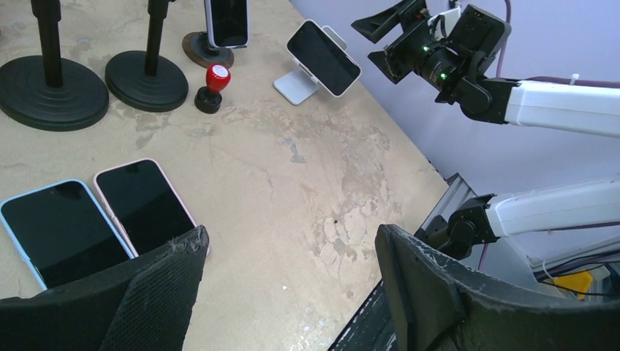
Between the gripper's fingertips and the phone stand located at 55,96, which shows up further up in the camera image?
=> the phone stand located at 55,96
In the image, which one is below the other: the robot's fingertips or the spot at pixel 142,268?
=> the spot at pixel 142,268
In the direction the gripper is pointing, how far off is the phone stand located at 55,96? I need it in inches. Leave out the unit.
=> 9.6
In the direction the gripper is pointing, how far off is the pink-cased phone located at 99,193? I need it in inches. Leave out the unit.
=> 5.6
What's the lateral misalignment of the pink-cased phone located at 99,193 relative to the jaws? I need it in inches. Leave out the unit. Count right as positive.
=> -9.2
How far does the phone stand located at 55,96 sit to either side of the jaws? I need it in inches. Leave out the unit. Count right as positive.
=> -12.0
